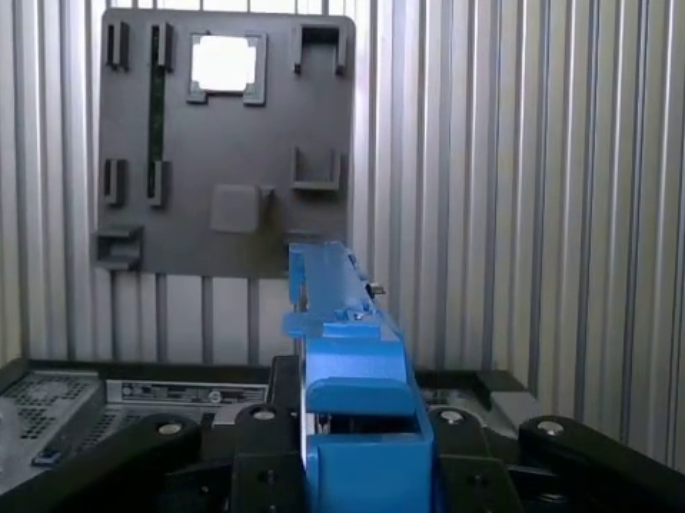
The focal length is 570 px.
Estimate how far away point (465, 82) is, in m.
0.47
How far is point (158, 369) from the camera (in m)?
0.46
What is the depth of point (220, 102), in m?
0.46
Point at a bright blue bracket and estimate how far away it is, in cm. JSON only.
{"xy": [369, 480], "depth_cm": 9.6}
